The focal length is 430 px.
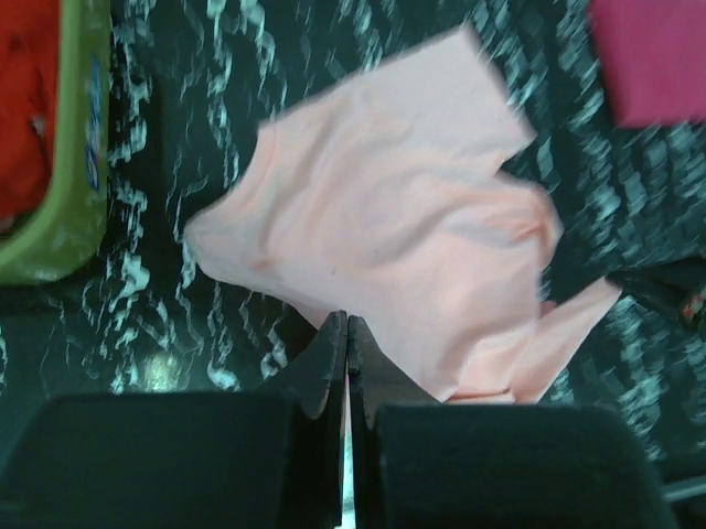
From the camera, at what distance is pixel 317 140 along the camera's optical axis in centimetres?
50.5

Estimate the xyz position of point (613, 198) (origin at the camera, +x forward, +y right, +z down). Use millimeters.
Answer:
(604, 367, -99)

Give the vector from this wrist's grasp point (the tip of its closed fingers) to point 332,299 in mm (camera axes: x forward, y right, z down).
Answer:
(335, -23, 15)

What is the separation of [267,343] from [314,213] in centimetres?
15.5

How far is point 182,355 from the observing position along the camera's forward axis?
439mm

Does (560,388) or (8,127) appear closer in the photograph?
(8,127)

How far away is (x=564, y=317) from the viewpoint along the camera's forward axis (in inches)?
21.42

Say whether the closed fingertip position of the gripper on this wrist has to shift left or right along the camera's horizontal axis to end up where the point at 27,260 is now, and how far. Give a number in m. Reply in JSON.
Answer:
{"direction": "left", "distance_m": 0.224}

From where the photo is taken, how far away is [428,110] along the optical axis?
54.9 centimetres

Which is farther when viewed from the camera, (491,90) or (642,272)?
(491,90)

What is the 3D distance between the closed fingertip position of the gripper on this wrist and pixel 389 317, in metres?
0.35

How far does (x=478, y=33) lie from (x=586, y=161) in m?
0.23

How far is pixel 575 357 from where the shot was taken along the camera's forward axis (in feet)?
1.81

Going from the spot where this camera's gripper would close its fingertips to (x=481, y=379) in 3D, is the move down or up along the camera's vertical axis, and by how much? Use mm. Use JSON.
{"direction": "down", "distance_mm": 111}

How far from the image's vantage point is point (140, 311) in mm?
435

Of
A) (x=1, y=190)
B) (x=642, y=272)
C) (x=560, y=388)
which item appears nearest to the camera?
(x=1, y=190)

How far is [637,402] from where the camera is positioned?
564 millimetres

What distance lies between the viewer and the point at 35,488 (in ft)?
0.10

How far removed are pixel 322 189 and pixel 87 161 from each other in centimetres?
23.7

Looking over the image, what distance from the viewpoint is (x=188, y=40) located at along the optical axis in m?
0.49

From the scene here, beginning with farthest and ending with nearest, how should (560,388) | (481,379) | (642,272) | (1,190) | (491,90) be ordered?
1. (491,90)
2. (560,388)
3. (481,379)
4. (642,272)
5. (1,190)

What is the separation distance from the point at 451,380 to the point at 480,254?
0.16m

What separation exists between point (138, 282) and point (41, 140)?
0.15m

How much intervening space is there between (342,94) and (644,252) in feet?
1.55

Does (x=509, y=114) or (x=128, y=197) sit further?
(x=509, y=114)

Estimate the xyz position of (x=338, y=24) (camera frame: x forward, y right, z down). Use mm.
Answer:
(539, -21, -308)

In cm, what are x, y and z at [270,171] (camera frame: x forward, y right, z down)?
(48.7, -9.5, -11.0)
